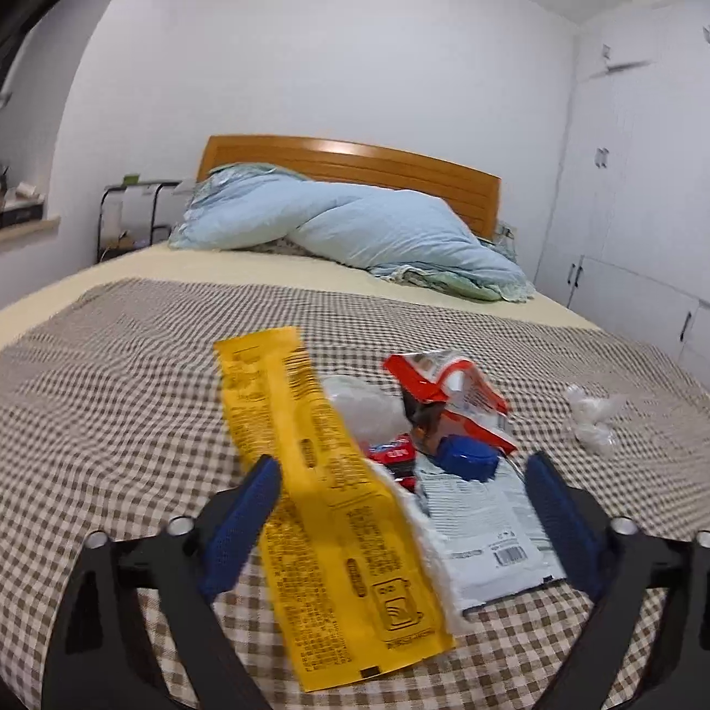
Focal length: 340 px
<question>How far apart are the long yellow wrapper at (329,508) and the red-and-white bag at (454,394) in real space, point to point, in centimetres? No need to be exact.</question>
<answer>13 centimetres</answer>
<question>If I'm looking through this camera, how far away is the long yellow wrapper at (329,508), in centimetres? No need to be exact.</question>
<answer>15 centimetres</answer>
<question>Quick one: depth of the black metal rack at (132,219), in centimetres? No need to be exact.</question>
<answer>132 centimetres</answer>
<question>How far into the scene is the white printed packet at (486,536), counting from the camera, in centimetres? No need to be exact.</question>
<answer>20 centimetres</answer>
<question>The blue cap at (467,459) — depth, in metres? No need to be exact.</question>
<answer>0.25 metres</answer>
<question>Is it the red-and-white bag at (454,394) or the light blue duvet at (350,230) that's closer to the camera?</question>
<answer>the red-and-white bag</answer>
